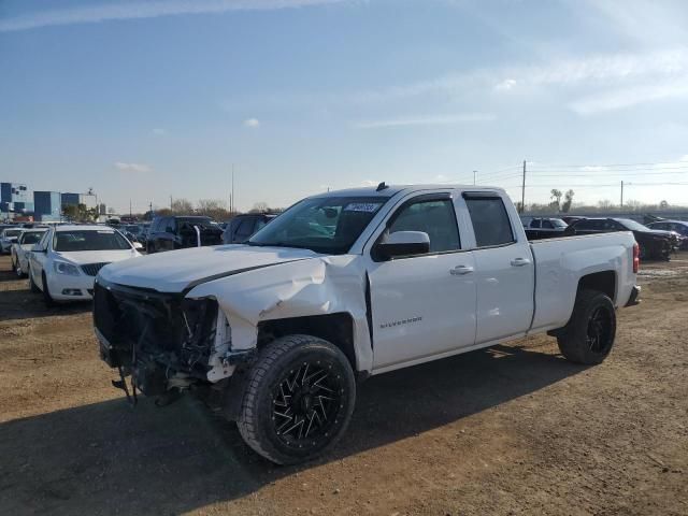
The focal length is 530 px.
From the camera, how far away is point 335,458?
149 inches

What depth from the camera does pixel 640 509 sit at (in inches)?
123

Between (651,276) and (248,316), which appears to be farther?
(651,276)

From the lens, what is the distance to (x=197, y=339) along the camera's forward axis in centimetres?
340

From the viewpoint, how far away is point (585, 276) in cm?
615

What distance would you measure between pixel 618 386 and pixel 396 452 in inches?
110

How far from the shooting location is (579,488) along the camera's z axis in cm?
336

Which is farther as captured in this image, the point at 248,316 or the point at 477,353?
the point at 477,353

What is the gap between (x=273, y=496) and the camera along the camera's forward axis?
3285mm

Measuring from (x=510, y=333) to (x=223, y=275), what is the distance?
296cm

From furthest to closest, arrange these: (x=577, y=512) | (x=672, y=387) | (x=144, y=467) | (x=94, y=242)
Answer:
(x=94, y=242)
(x=672, y=387)
(x=144, y=467)
(x=577, y=512)

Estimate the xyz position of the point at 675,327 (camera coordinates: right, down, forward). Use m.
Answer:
(5.01, 1.05, 8.05)

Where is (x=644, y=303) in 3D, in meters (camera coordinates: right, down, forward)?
(5.82, 0.88, 10.30)

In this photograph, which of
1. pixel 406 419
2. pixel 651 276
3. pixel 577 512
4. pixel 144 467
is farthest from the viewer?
pixel 651 276

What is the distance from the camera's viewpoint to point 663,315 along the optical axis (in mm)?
9047

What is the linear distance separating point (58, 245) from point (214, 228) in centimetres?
837

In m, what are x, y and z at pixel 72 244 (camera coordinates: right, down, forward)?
(-5.46, -0.27, 10.71)

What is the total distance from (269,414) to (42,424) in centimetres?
228

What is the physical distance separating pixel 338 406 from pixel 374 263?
3.55 ft

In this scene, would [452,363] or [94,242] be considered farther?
[94,242]

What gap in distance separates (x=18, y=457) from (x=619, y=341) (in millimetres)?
6987

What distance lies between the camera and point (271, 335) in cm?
377

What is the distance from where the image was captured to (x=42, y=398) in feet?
16.6
